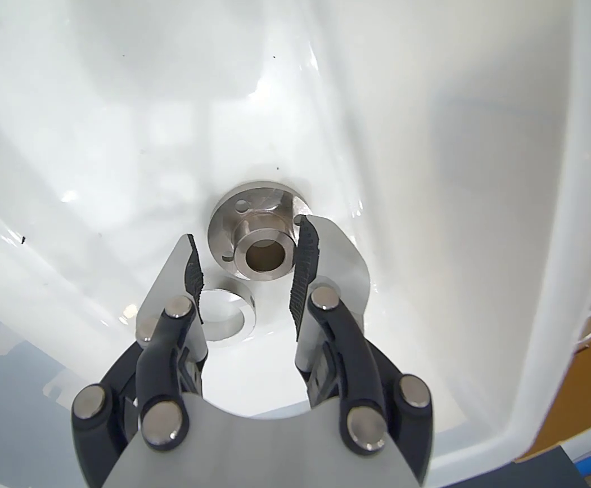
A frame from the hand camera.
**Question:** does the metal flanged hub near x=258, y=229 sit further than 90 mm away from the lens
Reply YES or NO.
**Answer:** YES

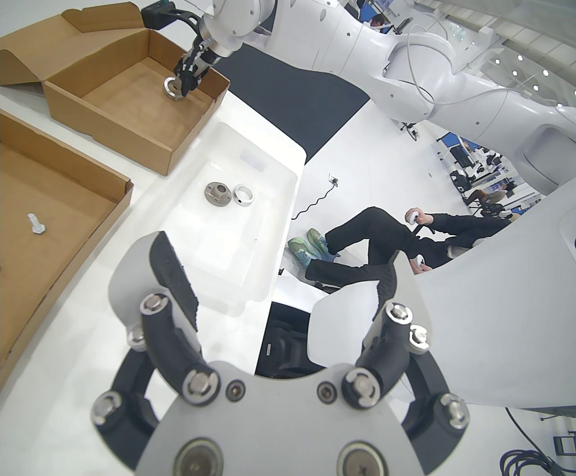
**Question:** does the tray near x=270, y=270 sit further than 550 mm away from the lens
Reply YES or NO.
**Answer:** NO

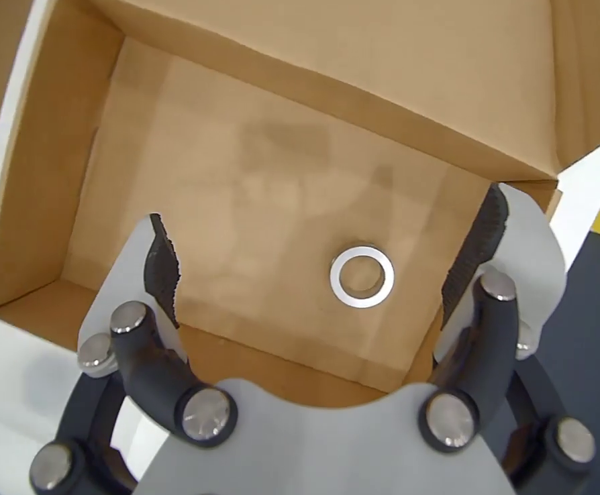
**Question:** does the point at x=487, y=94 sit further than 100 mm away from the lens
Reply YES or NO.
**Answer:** YES

